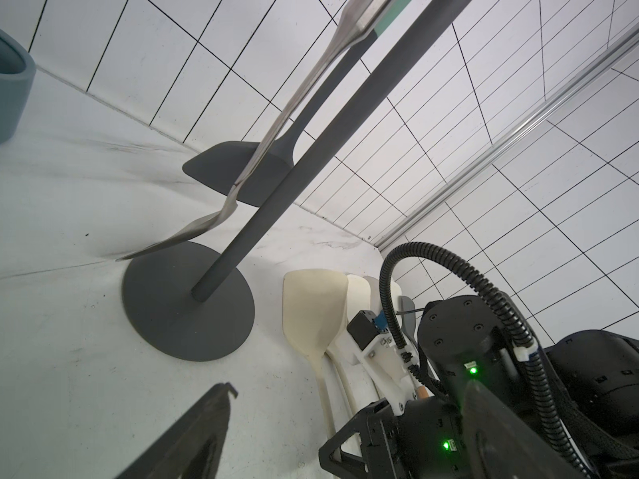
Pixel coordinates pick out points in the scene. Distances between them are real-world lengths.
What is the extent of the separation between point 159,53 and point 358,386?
1.750 ft

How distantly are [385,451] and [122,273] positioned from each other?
270mm

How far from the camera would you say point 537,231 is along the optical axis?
64.4cm

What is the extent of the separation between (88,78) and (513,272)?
2.939 ft

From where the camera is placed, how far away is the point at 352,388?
0.39 metres

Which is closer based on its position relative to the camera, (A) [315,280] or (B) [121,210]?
(B) [121,210]

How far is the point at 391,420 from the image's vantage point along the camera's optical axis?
227 mm

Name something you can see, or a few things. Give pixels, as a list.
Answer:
- dark grey spatula [226,166]
- steel spatula [271,137]

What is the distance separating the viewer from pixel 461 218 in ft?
2.56

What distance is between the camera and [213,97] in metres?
0.45

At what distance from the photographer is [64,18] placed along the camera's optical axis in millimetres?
338

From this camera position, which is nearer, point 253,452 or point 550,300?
point 253,452

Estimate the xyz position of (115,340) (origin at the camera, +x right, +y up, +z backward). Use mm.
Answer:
(-163, -76, -227)

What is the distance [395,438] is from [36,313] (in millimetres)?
283

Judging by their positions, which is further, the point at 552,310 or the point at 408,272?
the point at 408,272

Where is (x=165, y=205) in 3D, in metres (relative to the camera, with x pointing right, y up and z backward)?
(-0.190, 0.039, -0.347)

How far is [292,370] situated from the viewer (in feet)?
1.10

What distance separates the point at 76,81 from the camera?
1.250 feet
